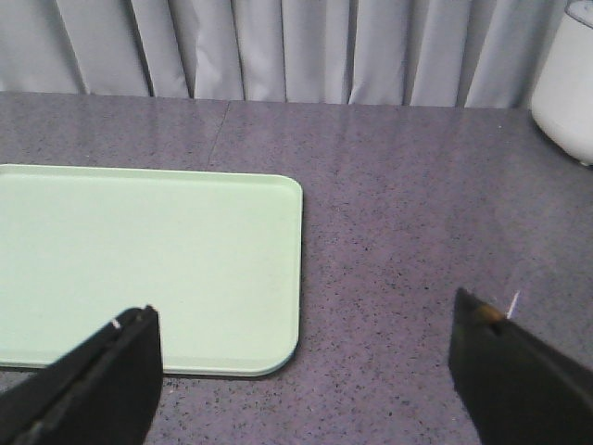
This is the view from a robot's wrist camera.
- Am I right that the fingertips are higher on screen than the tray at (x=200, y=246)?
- No.
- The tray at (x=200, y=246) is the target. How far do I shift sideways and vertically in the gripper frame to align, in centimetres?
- 9.6cm to the left; 11.6cm down.
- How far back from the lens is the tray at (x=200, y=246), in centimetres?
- About 44.4cm.
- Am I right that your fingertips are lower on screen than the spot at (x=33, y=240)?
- Yes.
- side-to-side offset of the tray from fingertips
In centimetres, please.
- 9.6cm to the left.
